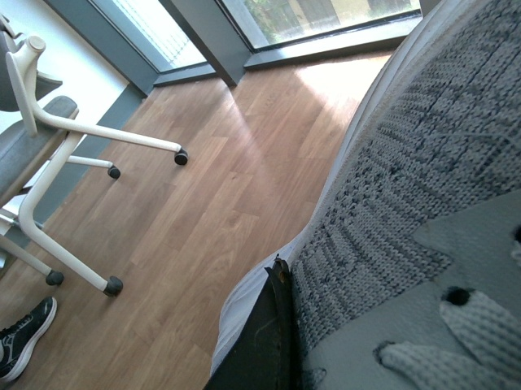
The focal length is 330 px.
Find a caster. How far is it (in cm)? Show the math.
Pixel: (115, 284)
Endpoints: (109, 296), (118, 279)
Span in pixels = √((118 − 109)² + (296 − 279)²) = 19 px
True span ≈ 5.4 cm
Distance from the camera = focal length × true span / span in pixels = 330 × 5.4 / 19 = 93.8 cm
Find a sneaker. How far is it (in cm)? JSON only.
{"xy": [20, 337], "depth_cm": 101.3}
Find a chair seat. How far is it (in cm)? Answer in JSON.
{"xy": [24, 153], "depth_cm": 74.6}
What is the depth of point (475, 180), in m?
0.062
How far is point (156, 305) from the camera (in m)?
0.842
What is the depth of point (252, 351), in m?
0.062
